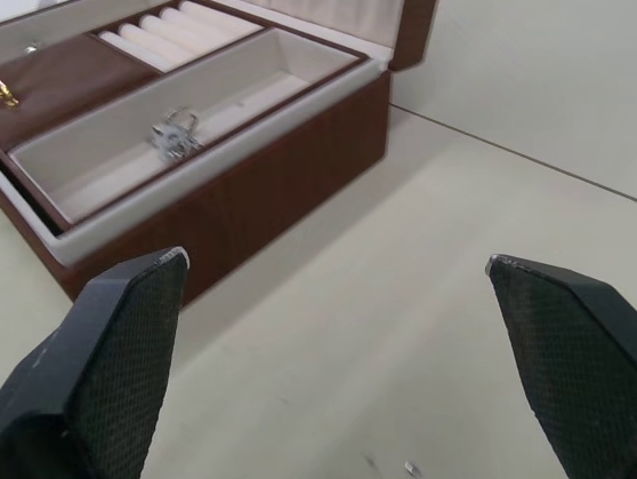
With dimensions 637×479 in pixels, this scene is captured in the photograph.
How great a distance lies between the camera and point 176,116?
20.7 centimetres

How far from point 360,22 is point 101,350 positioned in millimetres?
224

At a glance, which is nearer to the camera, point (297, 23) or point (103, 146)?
point (103, 146)

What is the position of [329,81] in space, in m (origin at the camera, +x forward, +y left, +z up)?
(0.195, -0.005, 0.070)

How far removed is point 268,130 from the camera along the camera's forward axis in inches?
6.89

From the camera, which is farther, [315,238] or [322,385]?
[315,238]

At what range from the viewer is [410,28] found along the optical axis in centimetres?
20.8

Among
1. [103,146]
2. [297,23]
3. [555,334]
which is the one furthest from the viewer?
[297,23]

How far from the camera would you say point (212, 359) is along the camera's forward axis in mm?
170

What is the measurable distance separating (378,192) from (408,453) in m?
0.126

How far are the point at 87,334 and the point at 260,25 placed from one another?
22.2 cm

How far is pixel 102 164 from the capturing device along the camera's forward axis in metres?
0.195

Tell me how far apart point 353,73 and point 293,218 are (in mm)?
71

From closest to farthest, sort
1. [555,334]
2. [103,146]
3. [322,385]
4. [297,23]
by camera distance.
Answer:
[555,334] → [322,385] → [103,146] → [297,23]

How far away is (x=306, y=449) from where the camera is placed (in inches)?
5.76

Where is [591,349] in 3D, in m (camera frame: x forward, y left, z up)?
(0.070, -0.043, -0.017)

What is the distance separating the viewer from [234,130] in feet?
0.556

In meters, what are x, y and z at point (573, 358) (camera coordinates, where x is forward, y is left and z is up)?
(0.075, -0.042, -0.020)

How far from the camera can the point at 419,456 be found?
0.459 ft

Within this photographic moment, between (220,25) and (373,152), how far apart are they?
0.111 metres

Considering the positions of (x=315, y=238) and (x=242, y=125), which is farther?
(x=315, y=238)

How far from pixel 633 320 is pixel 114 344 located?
0.078m

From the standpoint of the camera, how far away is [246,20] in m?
0.248
